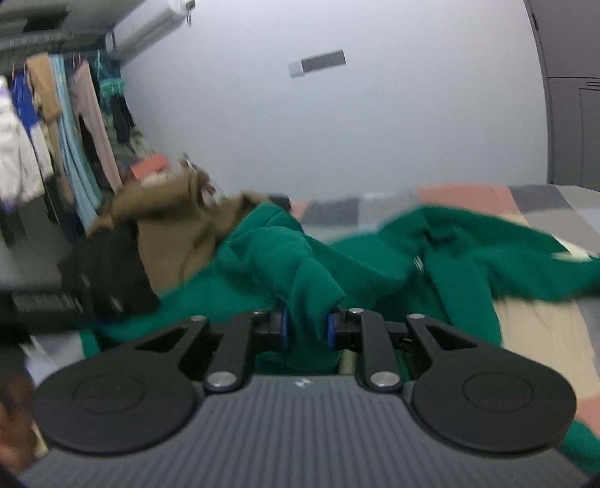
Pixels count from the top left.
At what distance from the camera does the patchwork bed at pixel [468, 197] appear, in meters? 0.583 meters.
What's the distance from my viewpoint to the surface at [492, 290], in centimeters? 32.2 centimeters.
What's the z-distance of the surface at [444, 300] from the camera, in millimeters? 310 millimeters.
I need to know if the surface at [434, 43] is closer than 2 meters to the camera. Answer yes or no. Yes.
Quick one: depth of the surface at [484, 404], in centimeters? 4.0 centimeters.
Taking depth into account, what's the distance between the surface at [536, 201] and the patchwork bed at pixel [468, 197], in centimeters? 18.8 centimeters.
